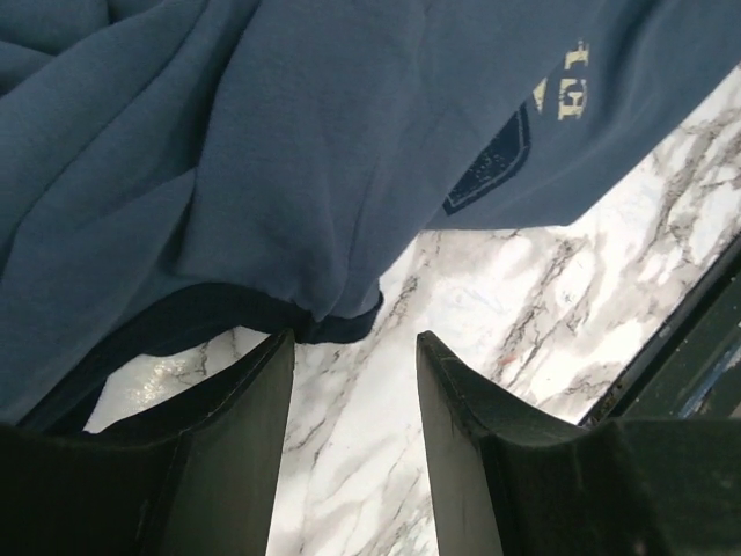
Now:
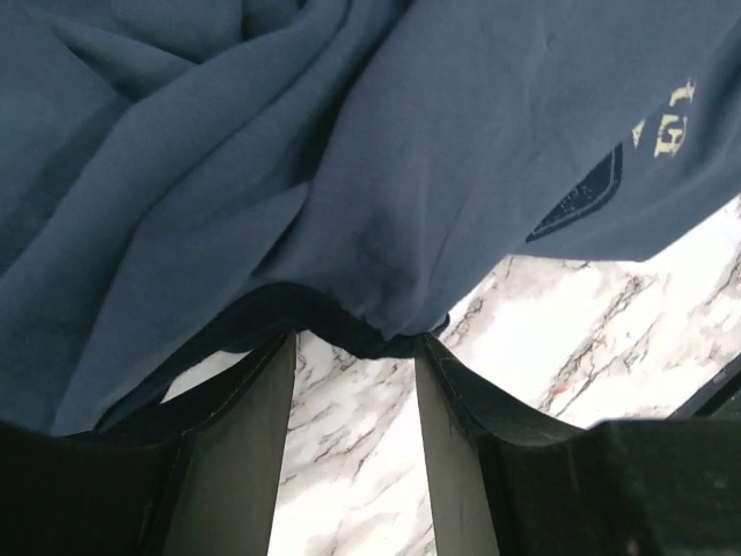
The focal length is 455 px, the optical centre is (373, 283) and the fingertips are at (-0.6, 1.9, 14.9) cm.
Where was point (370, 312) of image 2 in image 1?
[297, 296]
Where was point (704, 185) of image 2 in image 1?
[615, 145]
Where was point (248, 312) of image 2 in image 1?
[171, 309]
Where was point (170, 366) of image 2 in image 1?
[81, 374]
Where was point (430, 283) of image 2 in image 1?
[349, 262]
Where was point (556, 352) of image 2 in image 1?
[498, 323]
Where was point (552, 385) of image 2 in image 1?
[500, 355]
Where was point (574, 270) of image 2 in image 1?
[504, 240]
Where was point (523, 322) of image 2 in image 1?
[461, 296]
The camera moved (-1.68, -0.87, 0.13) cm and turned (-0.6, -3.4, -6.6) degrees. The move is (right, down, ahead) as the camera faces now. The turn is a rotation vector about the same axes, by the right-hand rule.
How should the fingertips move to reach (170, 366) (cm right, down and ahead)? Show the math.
Same point in image 1: (81, 374)
Lens distortion: small
With the camera's turn undone = (81, 374) rotated by (0.6, 3.4, 6.6) degrees = (110, 335)
Disparity in x = 110 − 170 = -60 px
Pixels from centre = 110 − 373 = -263 px
Depth = (focal length × move right − pixels from centre × move ahead) / disparity = (455 × (-1.68) − (-263) × 0.13) / (-60) = (-764.4 − (-34.19)) / (-60) = -730.21 / (-60) = 12.2 cm
Right of the camera = (x − centre x) × depth / focal length = (170 − 373) × 12.2 / 455 = -5.4 cm
Down from the camera = (y − centre y) × depth / focal length = (366 − 283) × 12.2 / 455 = 2.2 cm
Offset = (right, down, depth) − fingertips = (-5.4, 2.2, 12.2) − (-0.6, 1.9, 14.9) = (-4.8, 0.3, -2.7) cm
If I closed now, would that point be between the fingertips? no
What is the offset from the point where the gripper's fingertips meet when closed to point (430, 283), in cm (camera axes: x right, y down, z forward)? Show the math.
Same point in image 1: (349, 262)
Lens distortion: small
With the camera's turn undone = (349, 262) rotated by (0.6, 3.4, 6.6) degrees = (379, 256)
Disparity in x = 379 − 430 = -51 px
Pixels from centre = 379 − 373 = 6 px
Depth = (focal length × move right − pixels from centre × move ahead) / disparity = (455 × (-1.68) − 6 × 0.13) / (-51) = (-764.4 − 0.78) / (-51) = -765.18 / (-51) = 15.0 cm
Right of the camera = (x − centre x) × depth / focal length = (430 − 373) × 15.0 / 455 = 1.9 cm
Down from the camera = (y − centre y) × depth / focal length = (283 − 283) × 15.0 / 455 = 0.0 cm
Offset = (right, down, depth) − fingertips = (1.9, 0.0, 15.0) − (-0.6, 1.9, 14.9) = (2.5, -1.9, 0.1) cm
If I closed now, would that point be between the fingertips? maybe
